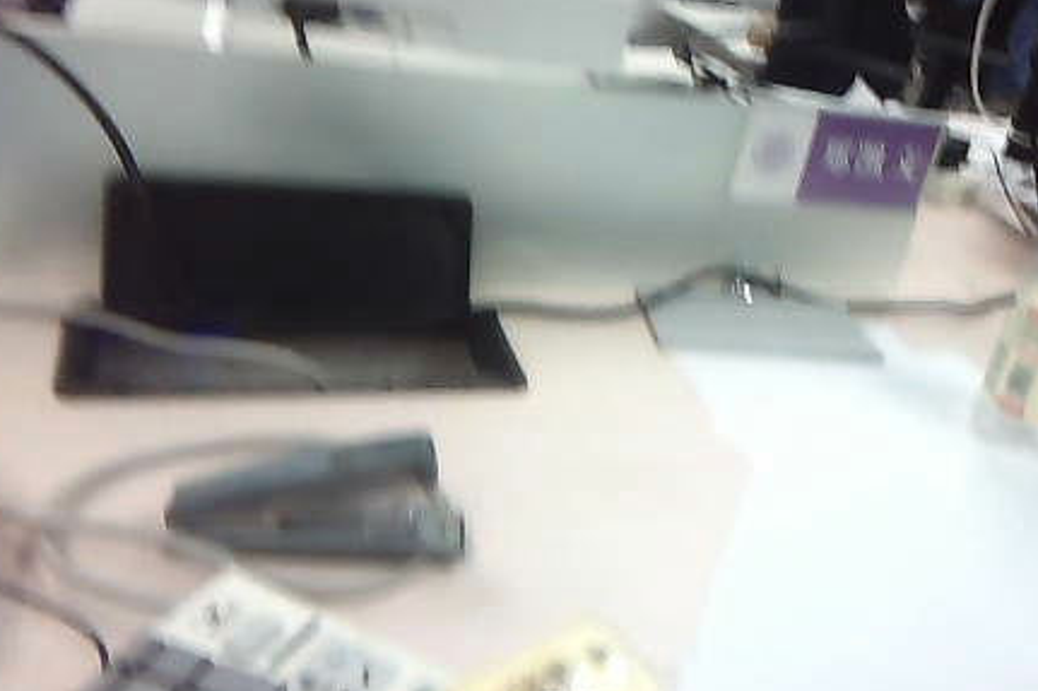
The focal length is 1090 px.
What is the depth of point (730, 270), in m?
0.888
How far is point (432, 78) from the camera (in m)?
0.729
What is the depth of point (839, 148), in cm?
85.8
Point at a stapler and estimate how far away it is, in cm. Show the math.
Location: (364, 501)
Opposite edges: (172, 497), (444, 497)
Apparent span = 444 - 172 = 272 px
Real span ≈ 13.1 cm
Depth = focal length * real span / apparent span = 1090 * 13.1 / 272 = 52.5 cm
